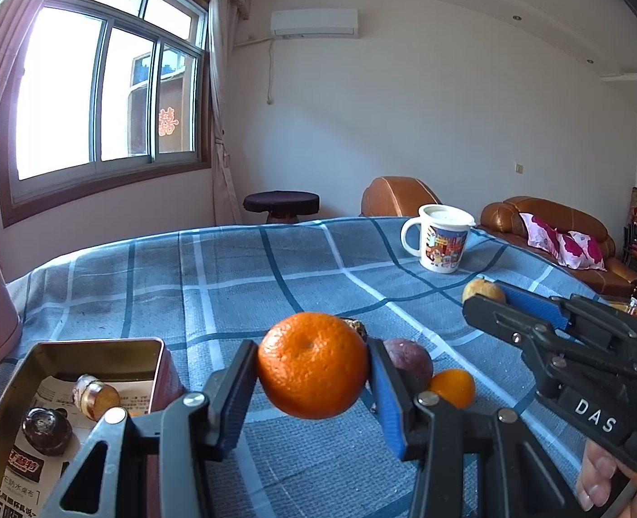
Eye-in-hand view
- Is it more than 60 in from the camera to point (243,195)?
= yes
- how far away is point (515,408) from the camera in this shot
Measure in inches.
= 6.4
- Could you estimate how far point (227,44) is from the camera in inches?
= 69.9
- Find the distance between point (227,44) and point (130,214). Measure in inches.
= 67.8
